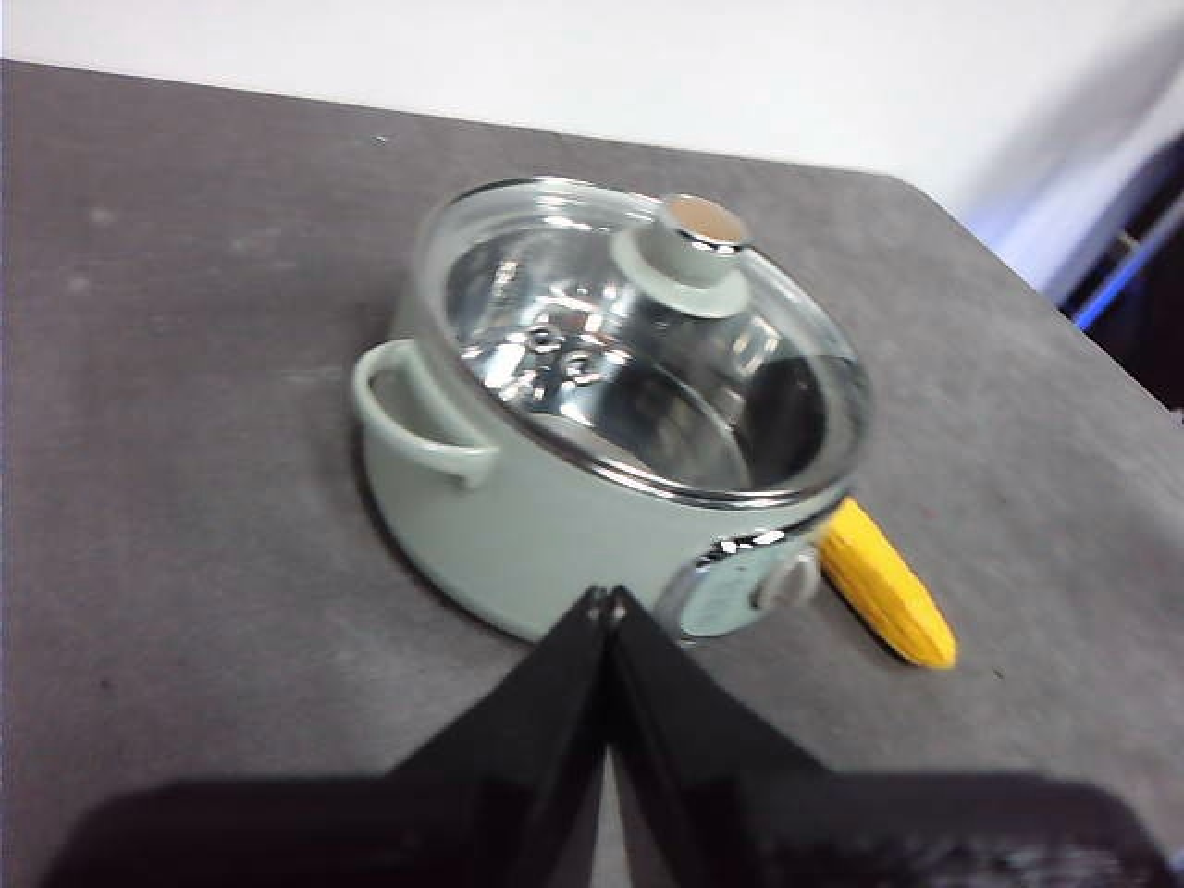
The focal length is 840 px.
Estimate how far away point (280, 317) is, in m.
0.53
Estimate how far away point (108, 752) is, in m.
0.32
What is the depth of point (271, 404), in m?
0.47
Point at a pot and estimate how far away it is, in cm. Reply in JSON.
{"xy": [605, 398], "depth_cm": 53.3}
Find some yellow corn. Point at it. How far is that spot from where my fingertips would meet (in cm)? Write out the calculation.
Where the fingertips would meet: at (604, 614), depth ≈ 13.3 cm
Yellow corn: at (864, 568), depth ≈ 50.0 cm
Ahead = object depth - fingertip depth = 50.0 - 13.3 = 36.7 cm
Right of the fingertips ≈ 15.4 cm
Down from the fingertips ≈ 4.7 cm
Total distance = √(ahead² + right² + down²) = √(36.7² + 15.4² + 4.7²) = 40.1 cm
